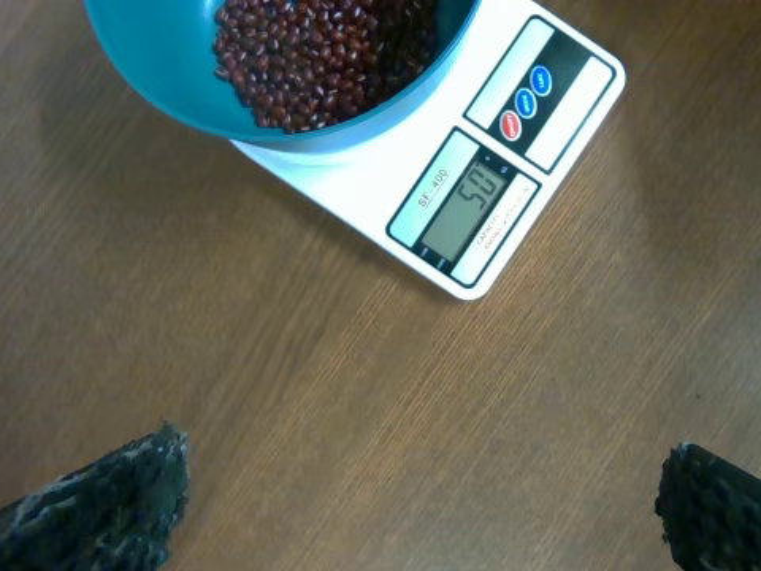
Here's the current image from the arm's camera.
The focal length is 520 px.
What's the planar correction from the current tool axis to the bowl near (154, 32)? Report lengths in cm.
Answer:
12.6 cm left / 7.4 cm up
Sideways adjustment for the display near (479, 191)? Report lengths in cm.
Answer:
2.5 cm right
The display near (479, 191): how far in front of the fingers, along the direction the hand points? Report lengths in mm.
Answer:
approximately 195 mm
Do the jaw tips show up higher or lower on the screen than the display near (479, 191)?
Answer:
lower
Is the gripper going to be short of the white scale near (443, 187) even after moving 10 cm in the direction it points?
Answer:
yep
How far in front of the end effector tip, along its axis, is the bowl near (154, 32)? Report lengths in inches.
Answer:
approximately 7.4 in
